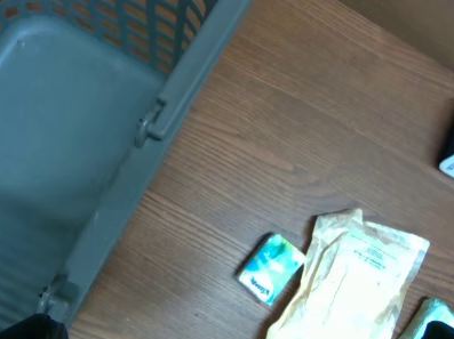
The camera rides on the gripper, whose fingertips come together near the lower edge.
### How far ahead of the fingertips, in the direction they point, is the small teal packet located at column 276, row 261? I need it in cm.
29.6 cm

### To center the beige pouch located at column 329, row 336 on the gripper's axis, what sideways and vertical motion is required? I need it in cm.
Right 10.8 cm and down 25.7 cm

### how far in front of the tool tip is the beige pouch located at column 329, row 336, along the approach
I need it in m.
0.254 m

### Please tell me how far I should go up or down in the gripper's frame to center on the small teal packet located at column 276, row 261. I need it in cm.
Down 18.0 cm

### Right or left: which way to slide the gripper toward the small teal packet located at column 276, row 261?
Right

